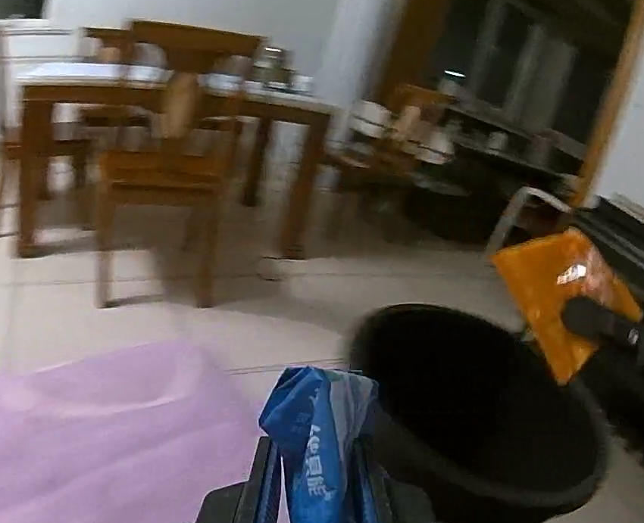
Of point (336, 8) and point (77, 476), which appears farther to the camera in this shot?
point (336, 8)

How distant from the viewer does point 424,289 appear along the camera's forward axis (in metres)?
2.469

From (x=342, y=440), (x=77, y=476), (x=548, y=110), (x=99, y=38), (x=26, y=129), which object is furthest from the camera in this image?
(x=548, y=110)

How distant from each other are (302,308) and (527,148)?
3.362 meters

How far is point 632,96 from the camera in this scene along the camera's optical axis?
1.924 metres

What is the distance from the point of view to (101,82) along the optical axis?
1521 mm

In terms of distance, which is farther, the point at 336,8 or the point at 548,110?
the point at 548,110

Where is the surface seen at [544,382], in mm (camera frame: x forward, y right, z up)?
(482, 256, -131)

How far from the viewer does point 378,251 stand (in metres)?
2.779

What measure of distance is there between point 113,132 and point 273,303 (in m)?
1.418

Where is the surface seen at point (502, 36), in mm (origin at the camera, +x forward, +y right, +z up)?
(4261, 1857, 2426)

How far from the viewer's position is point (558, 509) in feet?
0.928

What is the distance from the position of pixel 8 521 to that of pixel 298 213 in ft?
7.152

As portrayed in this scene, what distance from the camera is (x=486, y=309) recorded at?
2478 mm

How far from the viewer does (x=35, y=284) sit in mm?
1574

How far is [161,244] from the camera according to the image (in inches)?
84.34

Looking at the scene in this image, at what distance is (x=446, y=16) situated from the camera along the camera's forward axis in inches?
154.28

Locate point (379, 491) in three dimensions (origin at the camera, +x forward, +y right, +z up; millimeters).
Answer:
(86, 12, -46)

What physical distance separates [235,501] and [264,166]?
9.476 feet

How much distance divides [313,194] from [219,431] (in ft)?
6.814

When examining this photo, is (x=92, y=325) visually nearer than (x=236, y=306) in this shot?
Yes

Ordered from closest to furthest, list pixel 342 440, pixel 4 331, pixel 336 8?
1. pixel 342 440
2. pixel 4 331
3. pixel 336 8

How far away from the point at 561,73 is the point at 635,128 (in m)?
3.007
